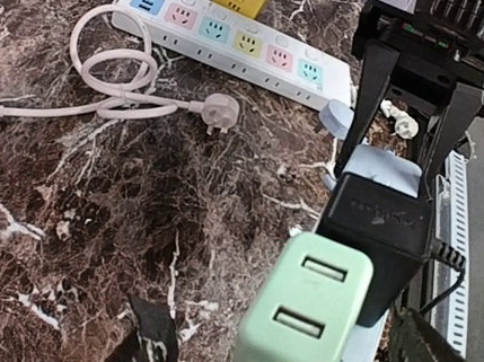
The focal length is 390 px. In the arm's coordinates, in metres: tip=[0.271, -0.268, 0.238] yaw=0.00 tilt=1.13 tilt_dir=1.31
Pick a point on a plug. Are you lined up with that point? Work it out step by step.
Plug: pixel (221, 108)
Where the gripper would land if lowered straight down: (292, 332)
Error right in the image: about 0.027 m, ignoring height (the point only appears left of the landing spot because of the viewpoint)
Error up in the image: about 0.225 m
Image right, in the arm's axes = (cos(yaw), sin(yaw)) = (cos(0.00), sin(0.00)) = (1.000, 0.000)
Image up, in the arm's axes = (-sin(yaw), cos(yaw)) = (0.000, 1.000)
Move = error right * image right + error up * image up = 0.027 * (1.000, 0.000) + 0.225 * (0.000, 1.000) = (0.027, 0.225) m
New position = tip + move = (0.271, -0.268) + (0.027, 0.225) = (0.298, -0.043) m
Distance to move = sqrt(0.027^2 + 0.225^2) = 0.227 m
Lined up (within 0.02 m)? 0.227 >= 0.02, so no
